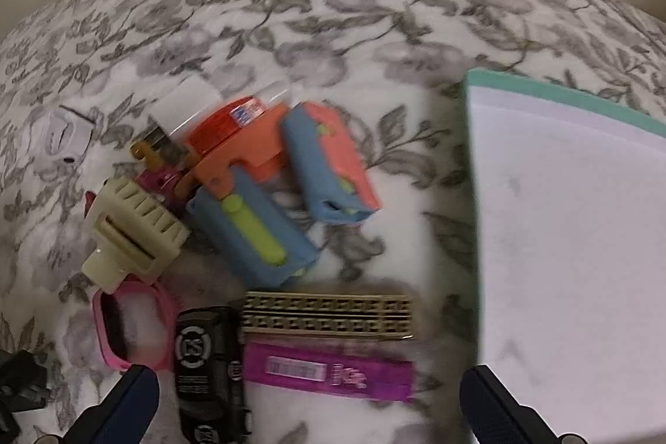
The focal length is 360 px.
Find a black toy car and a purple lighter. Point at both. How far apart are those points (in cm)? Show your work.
Black toy car: at (209, 378), depth ≈ 14.4 cm
Purple lighter: at (329, 373), depth ≈ 15.4 cm
Gap across the image ≈ 5.2 cm
Depth gap = 15.4 − 14.4 = 1.0 cm
Straight-line distance = √(gap across the image² + depth gap²) = √(5.2² + 1.0²) = 5.3 cm
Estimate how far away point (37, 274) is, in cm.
20.7
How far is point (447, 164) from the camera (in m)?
0.19
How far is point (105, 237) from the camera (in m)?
0.16
